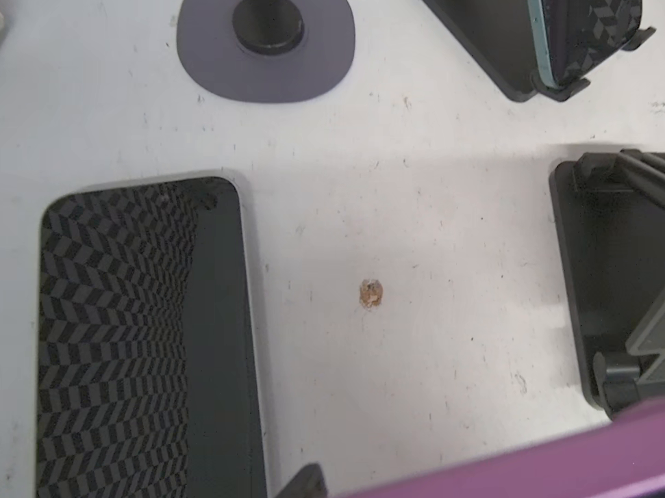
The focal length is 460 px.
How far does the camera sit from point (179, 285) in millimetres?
214

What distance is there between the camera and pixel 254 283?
218 mm

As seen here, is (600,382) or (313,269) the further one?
(313,269)

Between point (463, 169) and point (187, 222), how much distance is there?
0.126 metres

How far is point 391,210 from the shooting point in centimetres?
22.2

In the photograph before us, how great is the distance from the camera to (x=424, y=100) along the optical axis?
0.238 meters

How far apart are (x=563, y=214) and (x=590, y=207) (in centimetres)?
1.6

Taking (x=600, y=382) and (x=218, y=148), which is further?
(x=218, y=148)

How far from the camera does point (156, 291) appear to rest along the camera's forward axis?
0.704 ft

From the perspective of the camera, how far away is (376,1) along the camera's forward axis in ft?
0.847

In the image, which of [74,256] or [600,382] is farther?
[74,256]

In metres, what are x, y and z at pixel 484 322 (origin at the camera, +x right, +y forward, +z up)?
(0.070, 0.203, -0.033)

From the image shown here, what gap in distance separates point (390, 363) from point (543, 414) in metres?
0.070

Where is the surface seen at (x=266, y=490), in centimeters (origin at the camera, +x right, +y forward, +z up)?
(-2.1, 19.0, -8.3)

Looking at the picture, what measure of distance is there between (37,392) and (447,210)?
17.1 centimetres

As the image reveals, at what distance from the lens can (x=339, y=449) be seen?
0.642ft

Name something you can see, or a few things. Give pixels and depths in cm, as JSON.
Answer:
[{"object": "dark phone", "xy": [131, 381], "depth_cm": 20.6}, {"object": "purple phone", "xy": [488, 479], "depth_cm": 5.8}]

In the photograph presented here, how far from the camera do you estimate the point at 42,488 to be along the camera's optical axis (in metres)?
0.200
